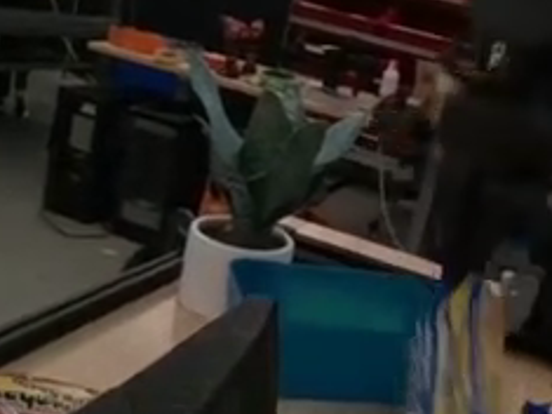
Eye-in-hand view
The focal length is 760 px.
How far would I have to move to get from point (365, 48) to point (24, 156) in a straight line (feet)? Format: JSON -> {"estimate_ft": 6.1}
What's the depth of point (34, 252) in this frame (feet)? Format: JSON -> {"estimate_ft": 9.6}
Is point (24, 156) further back in the scene than point (66, 109)? Format: JSON -> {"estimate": true}
Is point (365, 48) out past 5 feet from the camera? Format: JSON -> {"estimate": true}
